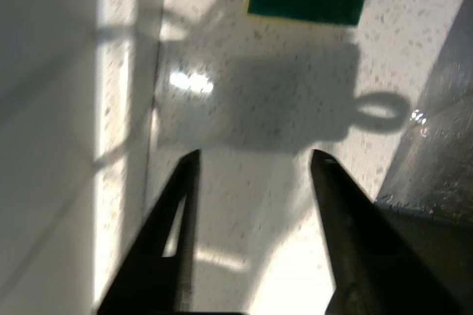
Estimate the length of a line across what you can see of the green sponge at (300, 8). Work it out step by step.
Actual span ≈ 5.2 cm
Edges: (248, 8), (362, 8)
Span in the image = 362 − 248 = 114 px
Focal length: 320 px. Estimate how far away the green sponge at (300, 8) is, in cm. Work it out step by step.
Depth = focal length × actual span / span in the image = 320 × 5.2 / 114 = 14.6 cm
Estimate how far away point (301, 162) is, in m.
0.202
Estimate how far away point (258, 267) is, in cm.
24.0
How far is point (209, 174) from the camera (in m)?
0.207
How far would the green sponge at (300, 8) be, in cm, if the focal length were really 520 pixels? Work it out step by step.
Depth = focal length × actual span / span in the image = 520 × 5.2 / 114 = 23.7 cm
